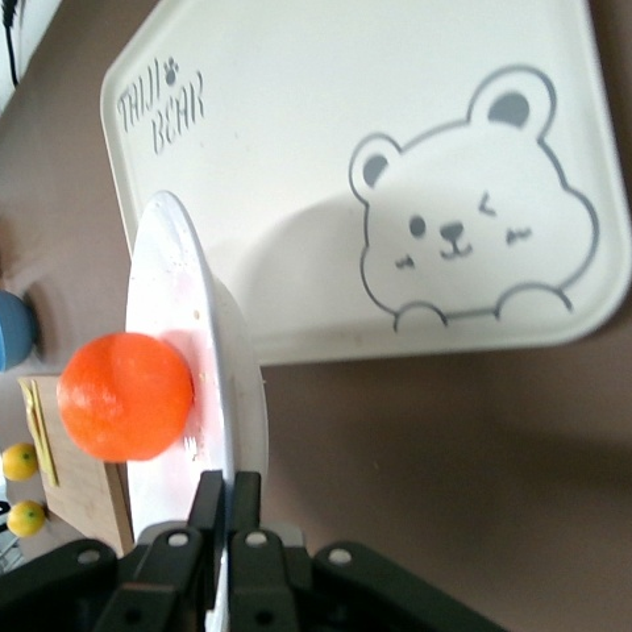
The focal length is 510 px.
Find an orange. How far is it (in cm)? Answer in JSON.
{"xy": [127, 385], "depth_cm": 22.3}
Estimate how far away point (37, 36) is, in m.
0.581
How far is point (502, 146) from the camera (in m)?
0.208
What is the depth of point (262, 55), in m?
0.305
